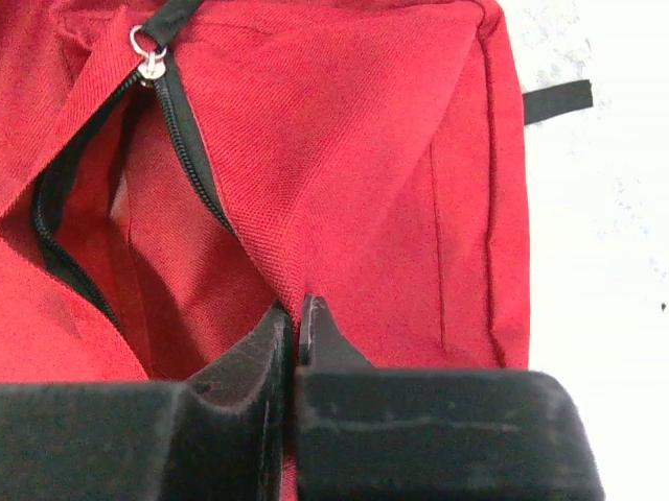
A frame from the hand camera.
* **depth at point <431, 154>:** 24.8 centimeters
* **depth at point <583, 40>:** 41.1 centimeters
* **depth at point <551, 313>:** 43.6 centimeters
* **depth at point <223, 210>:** 13.9 centimeters
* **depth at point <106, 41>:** 14.4 centimeters
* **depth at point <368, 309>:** 22.8 centimeters
